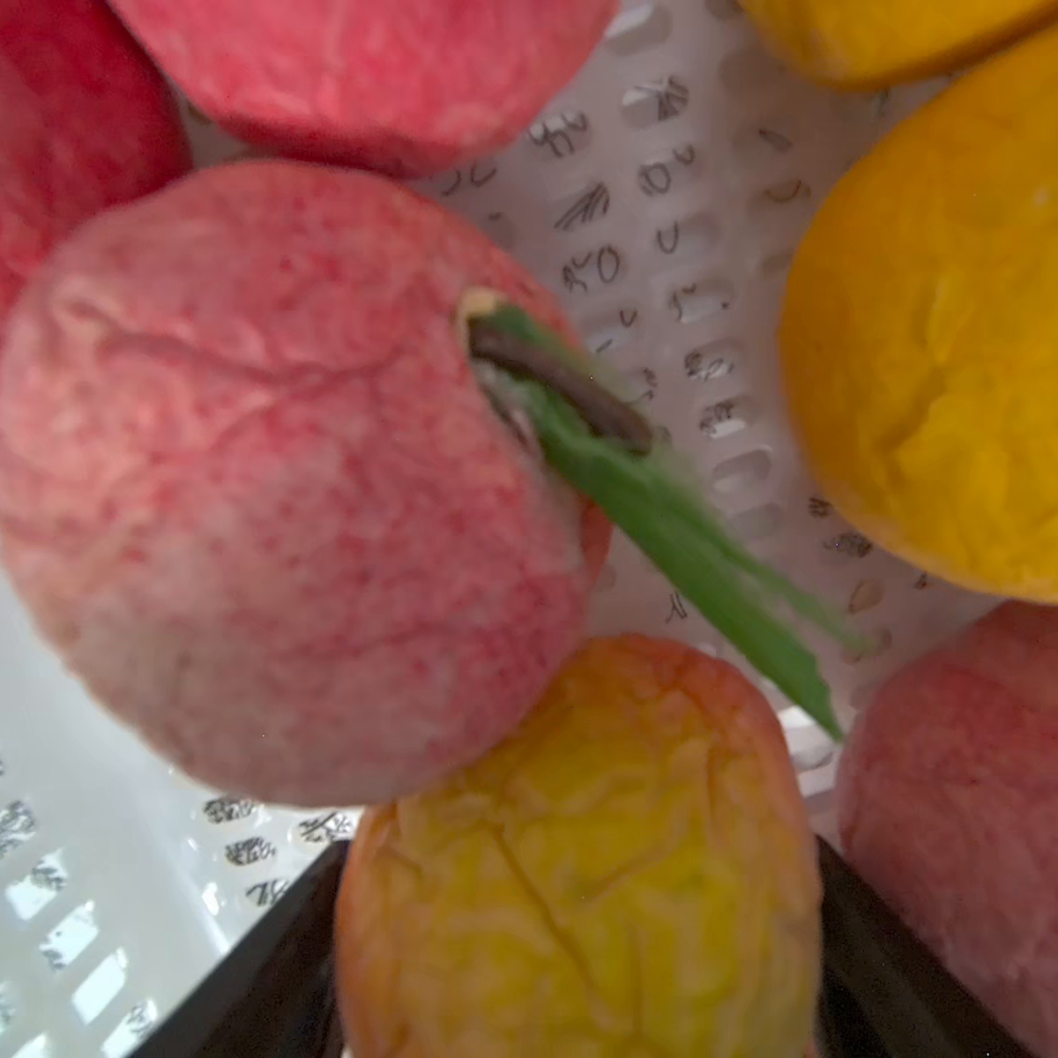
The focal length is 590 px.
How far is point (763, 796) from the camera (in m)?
0.069
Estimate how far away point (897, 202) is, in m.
0.061
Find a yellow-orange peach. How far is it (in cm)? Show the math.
Position in the image: (575, 778)
Endpoints: (352, 846), (815, 846)
Apparent span = 815 - 352 = 463 px
True span ~ 5.6 cm
Depth = focal length * true span / apparent span = 590 * 5.6 / 463 = 7.1 cm
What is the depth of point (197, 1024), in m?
0.061
